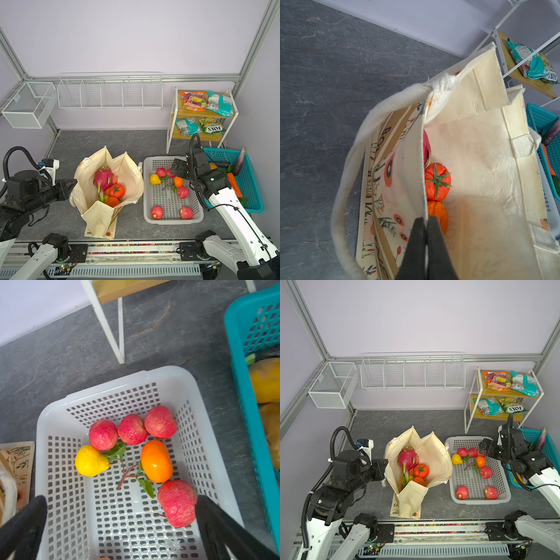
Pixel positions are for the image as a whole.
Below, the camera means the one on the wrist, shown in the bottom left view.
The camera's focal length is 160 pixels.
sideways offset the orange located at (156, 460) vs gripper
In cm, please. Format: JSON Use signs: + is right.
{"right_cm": 5.7}
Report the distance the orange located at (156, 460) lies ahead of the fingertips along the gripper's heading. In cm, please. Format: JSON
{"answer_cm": 12.3}
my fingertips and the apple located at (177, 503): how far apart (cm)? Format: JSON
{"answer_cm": 16.1}
